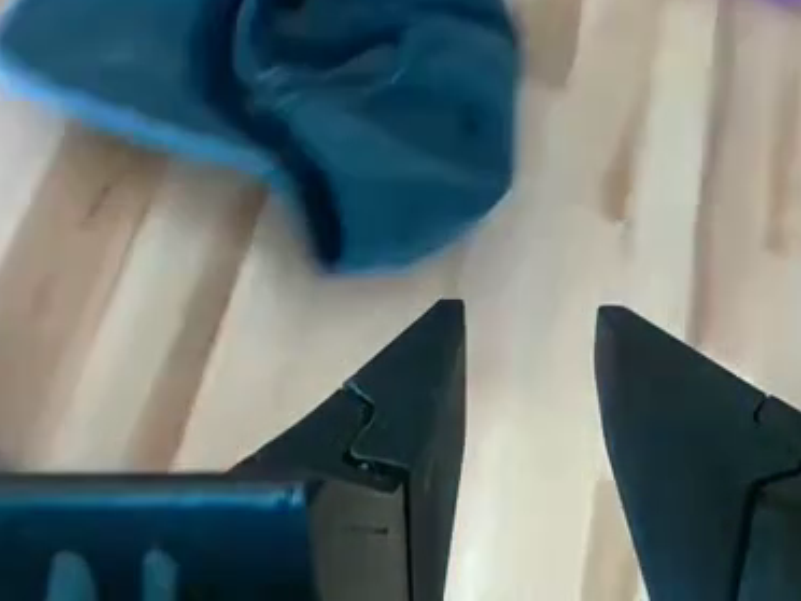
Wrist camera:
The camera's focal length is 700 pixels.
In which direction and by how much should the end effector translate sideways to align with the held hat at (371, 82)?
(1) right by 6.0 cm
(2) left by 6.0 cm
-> 2
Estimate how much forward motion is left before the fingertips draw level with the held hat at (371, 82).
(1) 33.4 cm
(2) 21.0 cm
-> 2
